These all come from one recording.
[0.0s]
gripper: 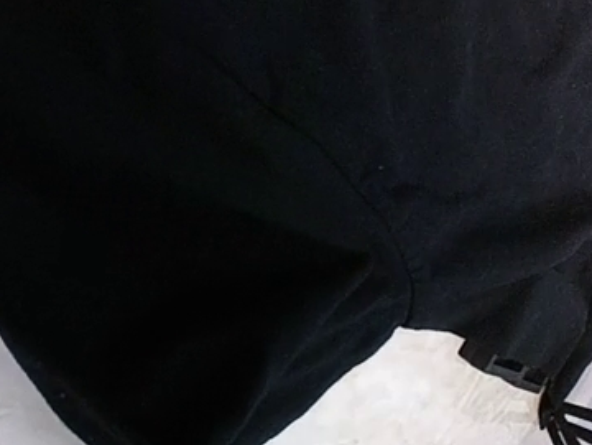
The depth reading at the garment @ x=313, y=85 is 17.4 centimeters.
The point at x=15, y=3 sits 11.0 centimeters from the camera.
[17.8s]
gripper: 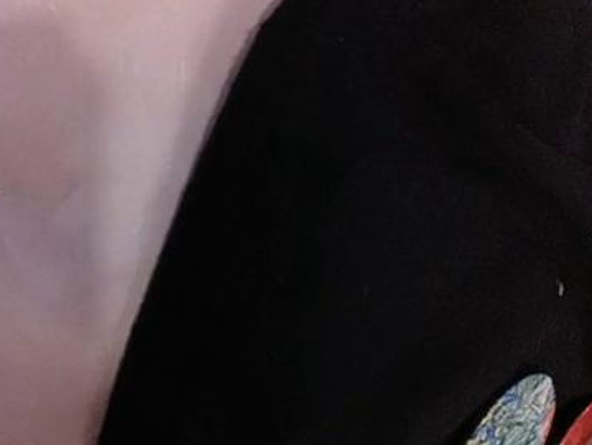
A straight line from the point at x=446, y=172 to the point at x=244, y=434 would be 6.0 centimeters long.
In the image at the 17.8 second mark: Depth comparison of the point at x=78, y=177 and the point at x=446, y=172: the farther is the point at x=446, y=172.
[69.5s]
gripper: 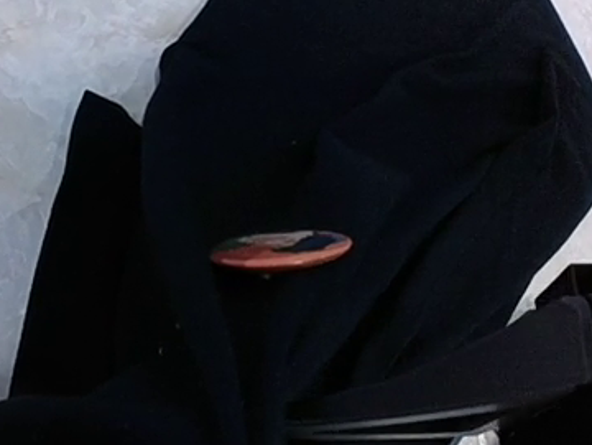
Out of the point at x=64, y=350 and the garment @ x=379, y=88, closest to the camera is the point at x=64, y=350.
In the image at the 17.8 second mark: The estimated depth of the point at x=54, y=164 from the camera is 7.7 centimeters.
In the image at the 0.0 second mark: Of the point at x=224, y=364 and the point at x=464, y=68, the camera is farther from the point at x=464, y=68.
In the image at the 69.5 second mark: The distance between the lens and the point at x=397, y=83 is 36.3 centimeters.
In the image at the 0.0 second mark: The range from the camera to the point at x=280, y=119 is 17.1 centimeters.
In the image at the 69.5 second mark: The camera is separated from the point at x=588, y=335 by 11.5 centimeters.
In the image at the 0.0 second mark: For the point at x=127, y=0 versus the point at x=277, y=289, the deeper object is the point at x=277, y=289.
